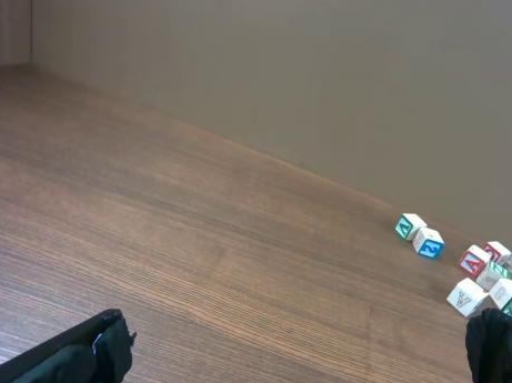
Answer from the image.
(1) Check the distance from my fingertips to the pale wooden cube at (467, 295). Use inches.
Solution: roughly 15 inches
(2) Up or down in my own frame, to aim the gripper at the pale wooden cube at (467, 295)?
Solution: down
